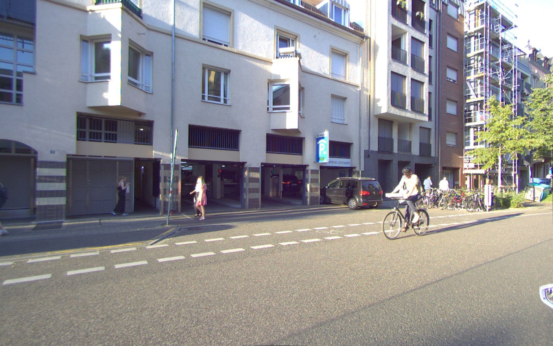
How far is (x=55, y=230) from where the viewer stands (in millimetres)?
8386

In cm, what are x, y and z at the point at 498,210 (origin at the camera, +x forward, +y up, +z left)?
(1353, -163, -1049)

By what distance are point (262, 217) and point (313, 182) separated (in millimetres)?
6049

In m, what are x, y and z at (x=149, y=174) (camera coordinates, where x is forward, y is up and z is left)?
(15.63, 0.06, 7.12)

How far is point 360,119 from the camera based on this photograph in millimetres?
18833

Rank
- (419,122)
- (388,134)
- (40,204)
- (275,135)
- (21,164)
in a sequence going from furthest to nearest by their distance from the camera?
(419,122)
(388,134)
(275,135)
(21,164)
(40,204)

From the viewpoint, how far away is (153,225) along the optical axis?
30.5ft

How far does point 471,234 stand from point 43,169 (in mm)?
13578

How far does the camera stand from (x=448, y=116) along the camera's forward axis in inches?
999

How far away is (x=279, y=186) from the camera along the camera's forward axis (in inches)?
729

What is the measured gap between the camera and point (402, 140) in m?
22.5

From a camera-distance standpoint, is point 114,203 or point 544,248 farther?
point 114,203

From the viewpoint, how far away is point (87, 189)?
460 inches

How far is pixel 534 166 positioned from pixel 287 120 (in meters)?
41.2

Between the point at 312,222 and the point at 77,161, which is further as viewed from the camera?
the point at 77,161

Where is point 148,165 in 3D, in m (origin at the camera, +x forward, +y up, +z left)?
(15.87, 0.54, 7.30)

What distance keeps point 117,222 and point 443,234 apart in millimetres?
10020

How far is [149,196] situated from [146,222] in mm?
6181

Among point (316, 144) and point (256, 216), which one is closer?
point (256, 216)

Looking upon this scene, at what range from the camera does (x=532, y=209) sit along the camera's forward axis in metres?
13.8

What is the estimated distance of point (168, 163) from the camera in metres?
12.1

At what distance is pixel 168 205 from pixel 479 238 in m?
10.9

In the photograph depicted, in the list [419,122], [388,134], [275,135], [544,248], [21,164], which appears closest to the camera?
[544,248]
